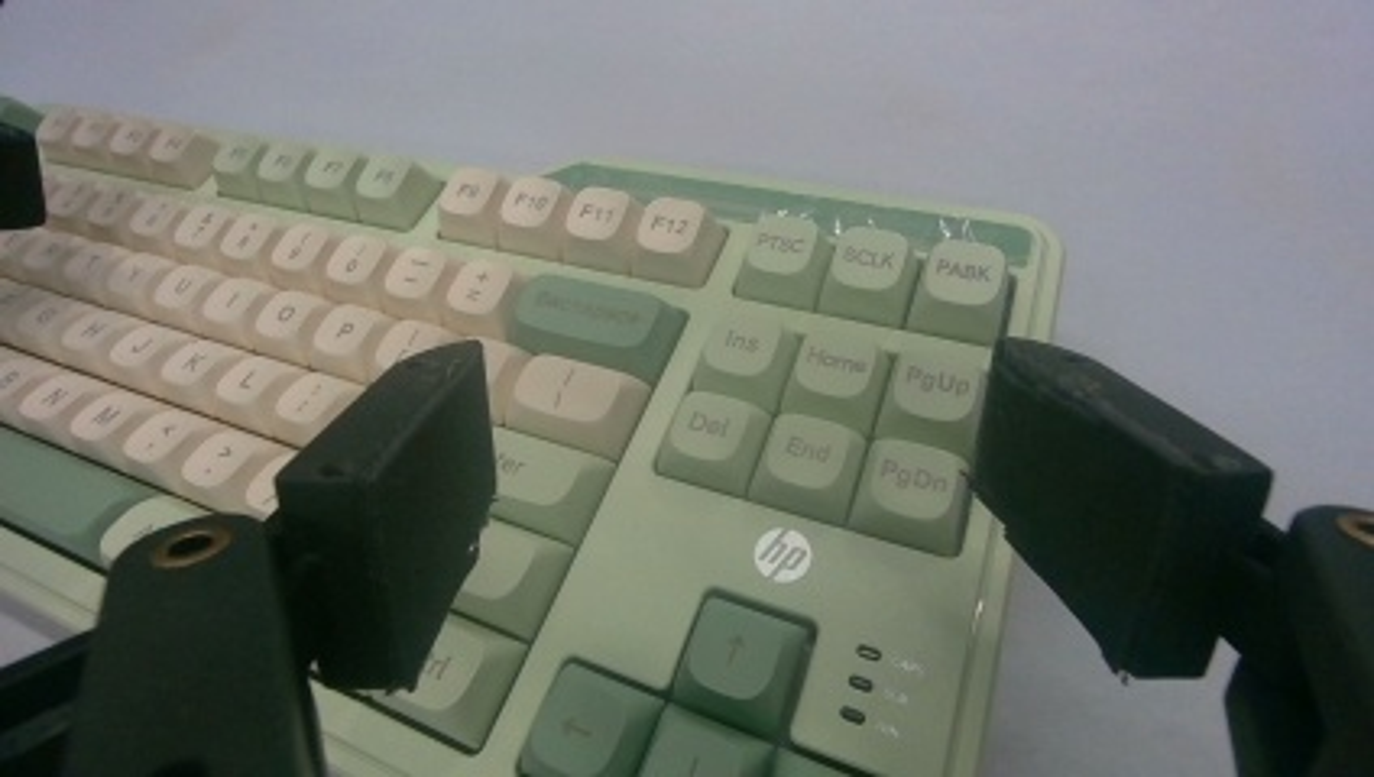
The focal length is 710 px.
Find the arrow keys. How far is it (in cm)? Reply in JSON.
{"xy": [737, 655], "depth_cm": 11.0}
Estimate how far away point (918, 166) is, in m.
0.222
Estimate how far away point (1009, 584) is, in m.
0.117
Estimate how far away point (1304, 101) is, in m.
0.215
